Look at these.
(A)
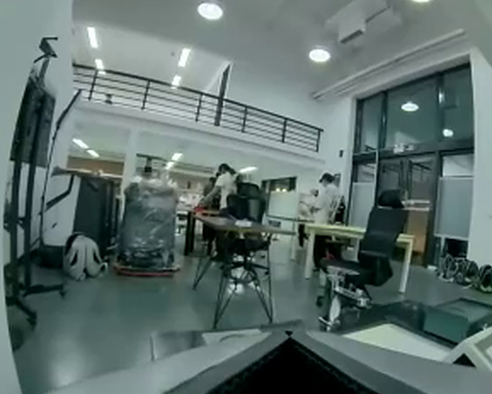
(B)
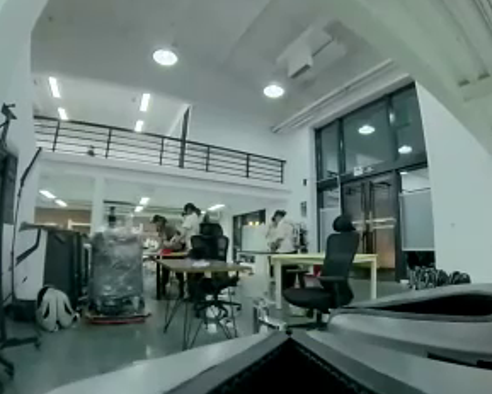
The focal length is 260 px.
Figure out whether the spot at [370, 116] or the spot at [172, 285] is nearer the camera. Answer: The spot at [172, 285] is closer.
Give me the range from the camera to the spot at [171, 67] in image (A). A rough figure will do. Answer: The depth is 6.8 meters.
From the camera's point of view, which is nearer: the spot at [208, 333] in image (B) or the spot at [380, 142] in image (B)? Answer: The spot at [208, 333] in image (B) is closest.
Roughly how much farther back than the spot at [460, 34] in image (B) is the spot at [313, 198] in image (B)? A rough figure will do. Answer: It's 5.1 meters farther away.
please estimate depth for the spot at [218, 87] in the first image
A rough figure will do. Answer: Somewhere near 6.7 meters.
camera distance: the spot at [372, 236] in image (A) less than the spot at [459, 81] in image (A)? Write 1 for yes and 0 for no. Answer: 1
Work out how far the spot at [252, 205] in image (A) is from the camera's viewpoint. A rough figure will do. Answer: I'd say 2.9 meters.
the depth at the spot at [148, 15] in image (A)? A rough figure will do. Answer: Maybe 5.1 meters.
